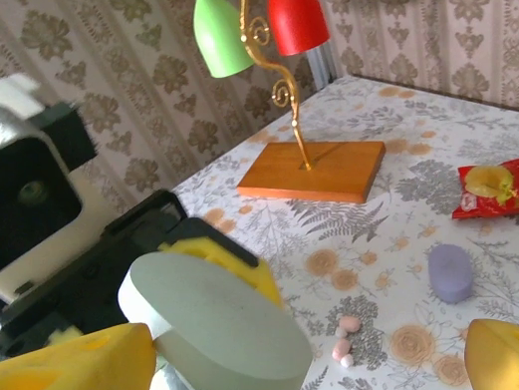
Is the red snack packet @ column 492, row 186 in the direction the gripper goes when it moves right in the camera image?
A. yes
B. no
A.
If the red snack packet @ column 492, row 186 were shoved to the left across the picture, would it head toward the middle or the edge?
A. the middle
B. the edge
A.
